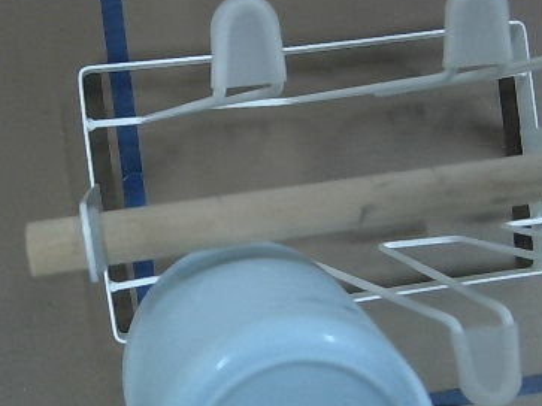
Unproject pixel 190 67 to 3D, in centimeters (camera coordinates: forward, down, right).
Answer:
(33.5, -6.6, -3.9)

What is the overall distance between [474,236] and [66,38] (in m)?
0.230

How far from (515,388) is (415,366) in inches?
6.47

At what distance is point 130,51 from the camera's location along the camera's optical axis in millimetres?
328

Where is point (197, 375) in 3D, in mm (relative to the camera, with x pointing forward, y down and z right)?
(136, 34, -14)

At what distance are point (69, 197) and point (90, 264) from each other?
17.2 centimetres

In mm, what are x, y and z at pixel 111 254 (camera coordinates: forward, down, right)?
(165, 12, -38)

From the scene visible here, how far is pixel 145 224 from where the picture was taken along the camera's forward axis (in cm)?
16.7

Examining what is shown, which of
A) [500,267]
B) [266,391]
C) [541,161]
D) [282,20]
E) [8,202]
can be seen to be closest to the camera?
[266,391]

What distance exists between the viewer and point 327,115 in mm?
351

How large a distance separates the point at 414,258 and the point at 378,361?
22.9 centimetres

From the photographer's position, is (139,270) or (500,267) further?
(500,267)

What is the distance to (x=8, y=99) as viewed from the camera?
316 mm

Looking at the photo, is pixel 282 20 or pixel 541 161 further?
pixel 282 20

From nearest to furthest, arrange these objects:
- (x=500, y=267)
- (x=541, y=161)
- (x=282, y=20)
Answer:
(x=541, y=161)
(x=282, y=20)
(x=500, y=267)

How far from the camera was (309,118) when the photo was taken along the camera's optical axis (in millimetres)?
349

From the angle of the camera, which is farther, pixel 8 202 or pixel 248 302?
pixel 8 202

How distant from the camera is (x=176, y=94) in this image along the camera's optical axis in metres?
0.334

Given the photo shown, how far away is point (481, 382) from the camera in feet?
0.675

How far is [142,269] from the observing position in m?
0.334

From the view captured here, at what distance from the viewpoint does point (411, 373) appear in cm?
14.8

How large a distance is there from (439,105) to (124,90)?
0.162 m

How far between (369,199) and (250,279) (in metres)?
0.037
